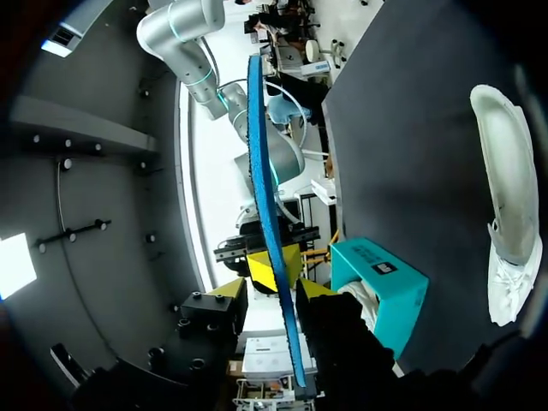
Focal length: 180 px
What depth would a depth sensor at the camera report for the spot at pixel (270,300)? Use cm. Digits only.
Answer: 333
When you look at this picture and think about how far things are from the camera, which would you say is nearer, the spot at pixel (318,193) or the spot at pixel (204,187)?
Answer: spot at pixel (318,193)
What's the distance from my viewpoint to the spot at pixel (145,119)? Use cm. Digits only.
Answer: 250
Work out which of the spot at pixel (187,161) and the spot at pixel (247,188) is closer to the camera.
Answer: spot at pixel (247,188)
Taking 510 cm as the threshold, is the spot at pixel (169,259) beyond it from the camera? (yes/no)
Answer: no
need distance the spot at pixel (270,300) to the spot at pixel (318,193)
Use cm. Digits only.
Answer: 229
